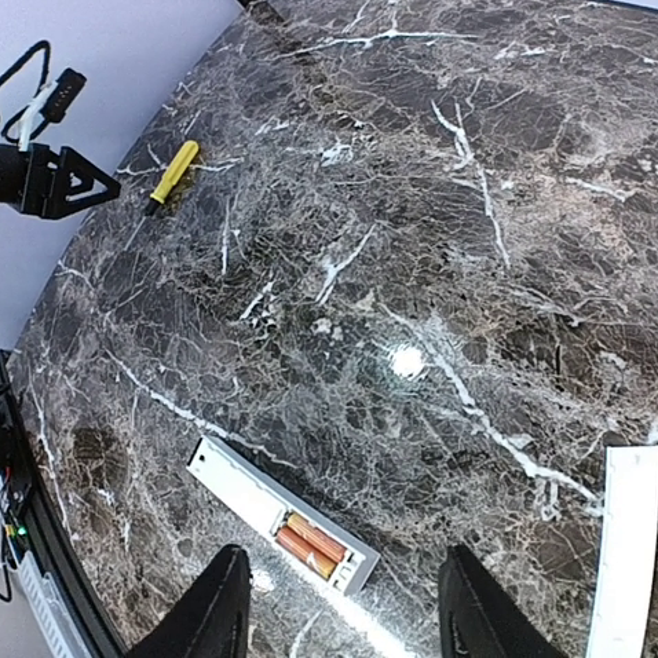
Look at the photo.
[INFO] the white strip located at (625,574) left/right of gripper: Right.
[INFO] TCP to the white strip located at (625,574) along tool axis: 5 centimetres.
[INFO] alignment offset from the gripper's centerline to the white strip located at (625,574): Right 14 centimetres, down 10 centimetres.
